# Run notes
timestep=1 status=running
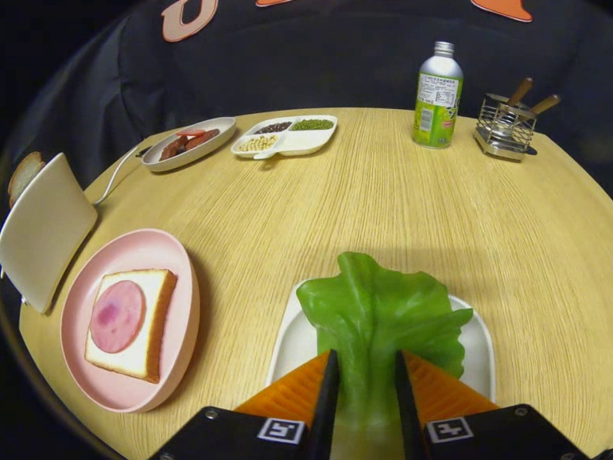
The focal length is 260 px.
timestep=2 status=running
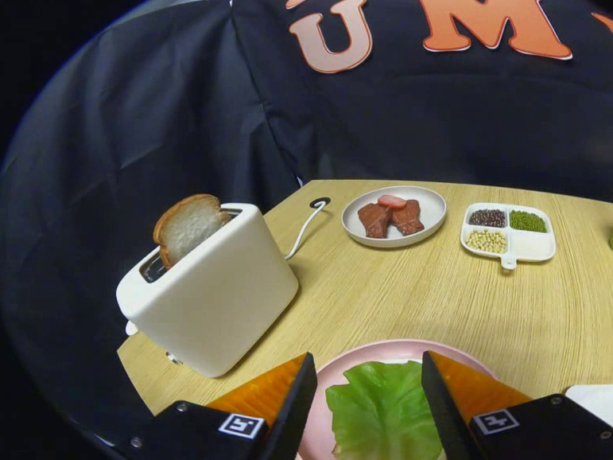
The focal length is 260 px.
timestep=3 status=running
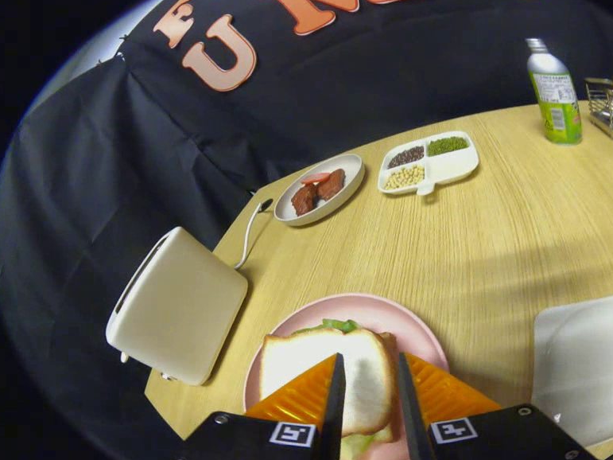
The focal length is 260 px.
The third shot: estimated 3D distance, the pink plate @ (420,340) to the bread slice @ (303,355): 3.7 inches.
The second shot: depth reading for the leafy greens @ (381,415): 6.8 inches.
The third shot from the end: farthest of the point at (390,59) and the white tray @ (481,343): The point at (390,59).
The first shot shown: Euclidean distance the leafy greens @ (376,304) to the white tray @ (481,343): 3.1 inches.
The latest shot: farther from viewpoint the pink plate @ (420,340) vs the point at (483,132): The point at (483,132).
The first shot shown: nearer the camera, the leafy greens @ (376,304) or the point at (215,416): The point at (215,416).
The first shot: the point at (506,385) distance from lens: 4.0 inches.
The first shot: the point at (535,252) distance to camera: 7.0 inches.
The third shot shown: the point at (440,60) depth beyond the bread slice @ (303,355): 9.4 inches.
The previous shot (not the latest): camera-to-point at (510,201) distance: 16.5 inches.
